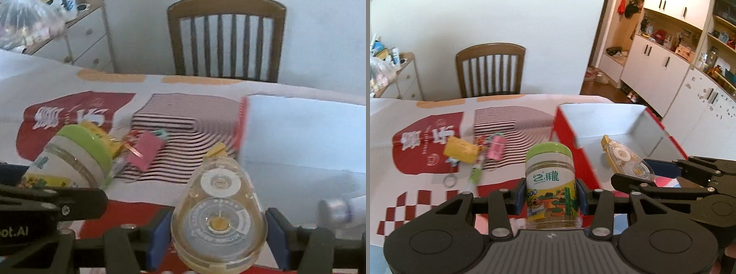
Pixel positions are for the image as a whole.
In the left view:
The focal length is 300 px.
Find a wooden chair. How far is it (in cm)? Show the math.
Pixel: (227, 39)
Edges: (168, 30), (283, 40)
Apparent span = sqrt((283 - 168)^2 + (40 - 30)^2) = 115 px
Real span: about 44.7 cm
Depth = focal length * real span / apparent span = 300 * 44.7 / 115 = 116.6 cm
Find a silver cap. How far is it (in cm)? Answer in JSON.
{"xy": [347, 209], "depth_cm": 30.7}
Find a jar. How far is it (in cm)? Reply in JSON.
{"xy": [74, 160], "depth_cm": 15.7}
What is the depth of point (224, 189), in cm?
13.8
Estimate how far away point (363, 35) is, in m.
1.071
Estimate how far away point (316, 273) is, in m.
0.066
